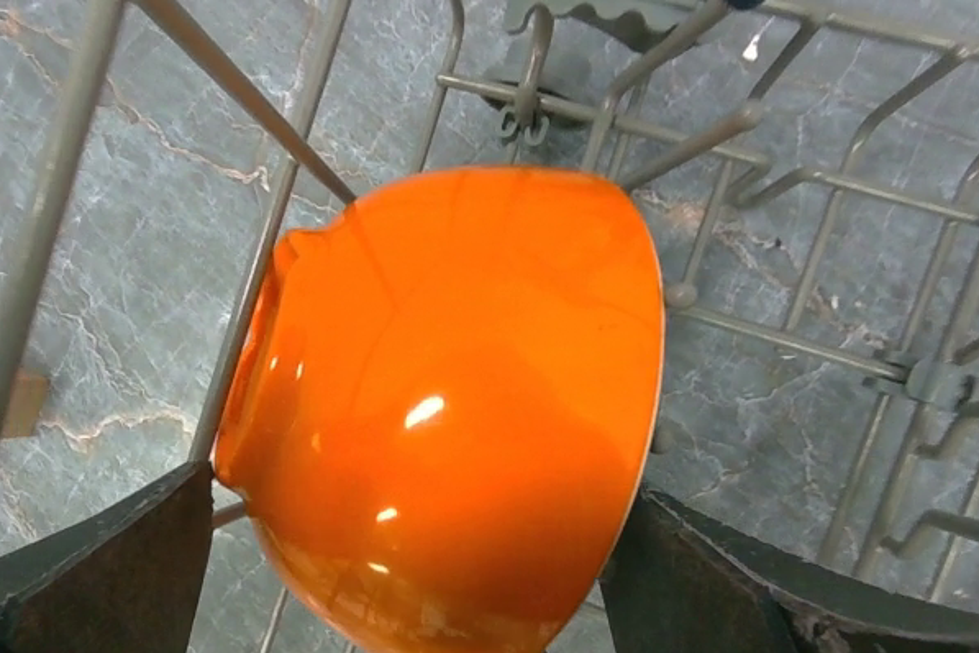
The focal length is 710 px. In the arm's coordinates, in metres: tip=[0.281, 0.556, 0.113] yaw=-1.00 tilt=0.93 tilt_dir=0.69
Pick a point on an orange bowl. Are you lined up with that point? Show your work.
Orange bowl: at (441, 410)
Spot straight below the gripper: (399, 475)
Offset right in the image ≈ 0.013 m
Offset up in the image ≈ 0.013 m
Image right, in the arm's axes = (cos(yaw), sin(yaw)) = (cos(-1.00), sin(-1.00)) = (0.540, -0.841)
Image up, in the arm's axes = (-sin(yaw), cos(yaw)) = (0.841, 0.540)
Move = offset right · image right + offset up · image up = 0.013 · (0.540, -0.841) + 0.013 · (0.841, 0.540) = (0.018, -0.004) m
New position = tip + move = (0.281, 0.556) + (0.018, -0.004) = (0.299, 0.552) m
Length of the move = √(0.018² + (-0.004)²) = 0.018 m
Lined up (within 0.02 m)? 0.018 < 0.02, so yes
